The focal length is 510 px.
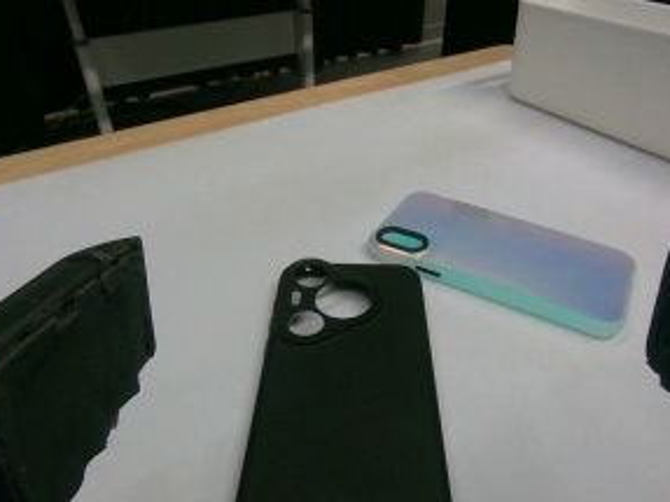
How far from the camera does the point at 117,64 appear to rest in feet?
5.301

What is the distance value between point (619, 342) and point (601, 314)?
0.016 m

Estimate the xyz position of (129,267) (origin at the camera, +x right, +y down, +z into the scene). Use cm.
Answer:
(-3.4, 0.3, 8.6)

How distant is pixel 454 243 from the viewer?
0.995 feet

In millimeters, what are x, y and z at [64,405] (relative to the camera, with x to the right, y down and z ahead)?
(-37, 21, 71)

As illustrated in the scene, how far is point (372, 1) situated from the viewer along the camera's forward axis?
8.113ft

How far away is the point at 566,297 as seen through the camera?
266 millimetres

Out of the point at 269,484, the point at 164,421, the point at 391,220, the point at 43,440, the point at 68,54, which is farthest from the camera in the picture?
the point at 68,54

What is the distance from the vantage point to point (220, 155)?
41.7 centimetres

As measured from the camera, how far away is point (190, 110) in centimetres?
204.5

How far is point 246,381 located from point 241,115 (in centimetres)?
36.3

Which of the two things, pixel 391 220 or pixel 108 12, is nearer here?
pixel 391 220

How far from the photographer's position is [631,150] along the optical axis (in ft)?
1.370

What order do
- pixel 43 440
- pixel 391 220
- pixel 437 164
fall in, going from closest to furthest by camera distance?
pixel 43 440 < pixel 391 220 < pixel 437 164

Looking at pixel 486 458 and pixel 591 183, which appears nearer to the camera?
pixel 486 458

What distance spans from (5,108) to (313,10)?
1378 millimetres

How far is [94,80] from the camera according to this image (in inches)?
61.31

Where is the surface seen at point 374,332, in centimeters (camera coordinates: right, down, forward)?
(1.9, 3.9, 24.4)

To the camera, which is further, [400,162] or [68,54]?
[68,54]

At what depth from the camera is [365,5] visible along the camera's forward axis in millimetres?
2466

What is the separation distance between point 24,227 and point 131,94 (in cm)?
192.2

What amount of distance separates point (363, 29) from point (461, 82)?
217.6 cm

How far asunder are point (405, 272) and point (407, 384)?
76 mm
